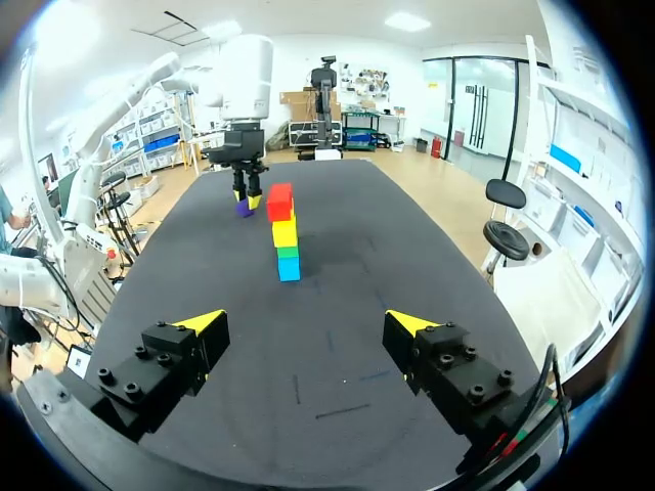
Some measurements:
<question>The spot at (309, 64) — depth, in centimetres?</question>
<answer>322.3 cm</answer>
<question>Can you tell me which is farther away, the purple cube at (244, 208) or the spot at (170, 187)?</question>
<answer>the spot at (170, 187)</answer>
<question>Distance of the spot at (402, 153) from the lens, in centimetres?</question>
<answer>396.4 cm</answer>
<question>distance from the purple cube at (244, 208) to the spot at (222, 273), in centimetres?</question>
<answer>18.5 cm</answer>
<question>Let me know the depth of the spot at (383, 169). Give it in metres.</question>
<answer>3.105 m</answer>
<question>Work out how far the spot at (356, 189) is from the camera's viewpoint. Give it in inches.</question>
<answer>23.0 in</answer>
